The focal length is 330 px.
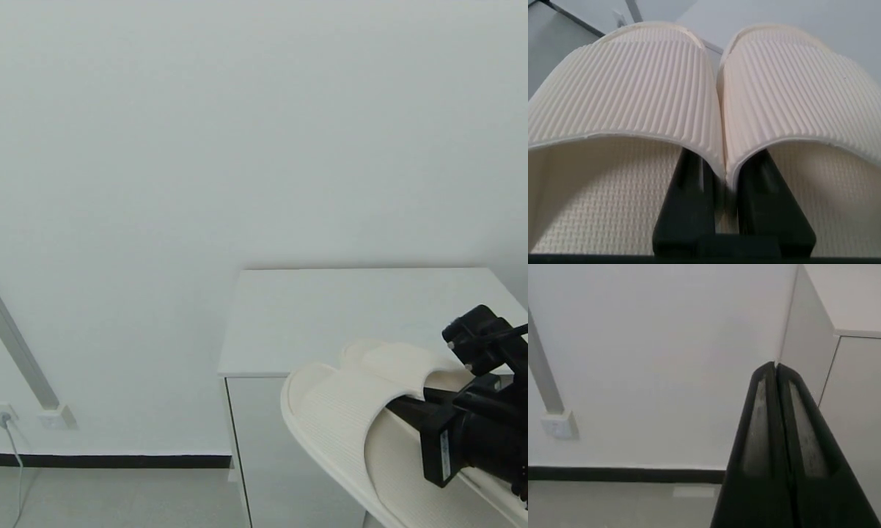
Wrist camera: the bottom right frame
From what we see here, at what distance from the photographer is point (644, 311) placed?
72.3 cm

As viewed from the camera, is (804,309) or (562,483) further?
(562,483)

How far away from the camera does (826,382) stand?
444 mm

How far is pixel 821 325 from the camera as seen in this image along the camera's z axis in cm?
45.6

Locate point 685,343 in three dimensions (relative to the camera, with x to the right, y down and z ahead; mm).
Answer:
(-42, -120, 770)

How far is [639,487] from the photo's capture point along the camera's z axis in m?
1.133

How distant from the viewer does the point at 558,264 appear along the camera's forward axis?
66.6 cm

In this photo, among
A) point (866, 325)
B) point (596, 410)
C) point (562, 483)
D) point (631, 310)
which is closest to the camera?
point (866, 325)

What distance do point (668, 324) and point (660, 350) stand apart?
0.244 feet

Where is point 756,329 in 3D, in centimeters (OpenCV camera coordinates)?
(11.6, -14.9, 73.1)

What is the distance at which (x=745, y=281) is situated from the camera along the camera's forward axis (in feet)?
2.172

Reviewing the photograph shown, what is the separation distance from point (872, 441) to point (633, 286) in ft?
1.773

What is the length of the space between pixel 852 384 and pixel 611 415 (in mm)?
682

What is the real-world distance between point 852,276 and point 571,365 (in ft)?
2.125

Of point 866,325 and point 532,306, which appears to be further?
point 532,306

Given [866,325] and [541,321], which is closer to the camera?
[866,325]

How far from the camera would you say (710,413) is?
0.922 meters

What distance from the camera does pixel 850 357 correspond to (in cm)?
41.4

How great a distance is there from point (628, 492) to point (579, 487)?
158 millimetres

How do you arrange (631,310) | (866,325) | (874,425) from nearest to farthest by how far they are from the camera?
(866,325) < (874,425) < (631,310)

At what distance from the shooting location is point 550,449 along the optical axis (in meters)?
1.058

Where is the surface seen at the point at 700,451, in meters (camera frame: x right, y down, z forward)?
(-0.010, 0.170, 1.039)

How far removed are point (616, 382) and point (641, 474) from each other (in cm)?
38.6
